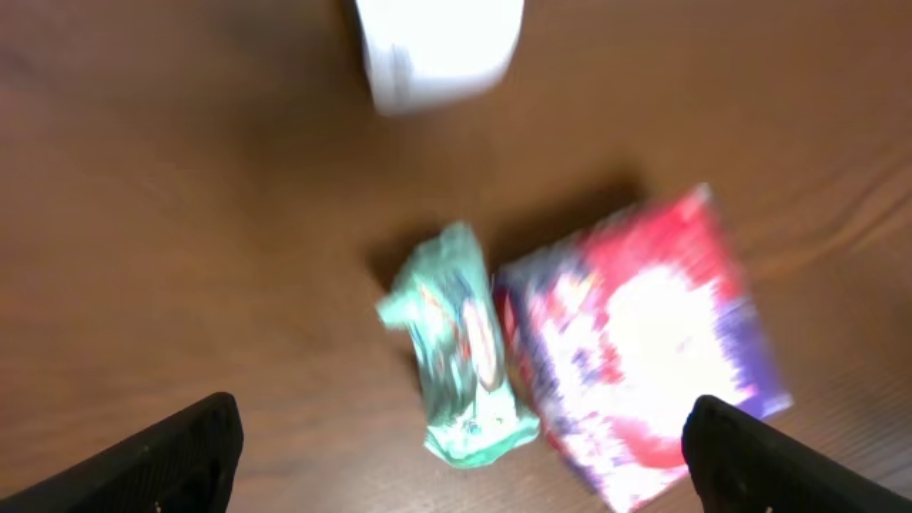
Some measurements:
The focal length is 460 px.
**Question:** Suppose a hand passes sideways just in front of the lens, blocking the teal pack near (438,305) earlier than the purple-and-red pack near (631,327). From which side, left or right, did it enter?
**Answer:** left

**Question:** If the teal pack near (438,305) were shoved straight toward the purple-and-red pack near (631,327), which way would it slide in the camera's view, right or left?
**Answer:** right

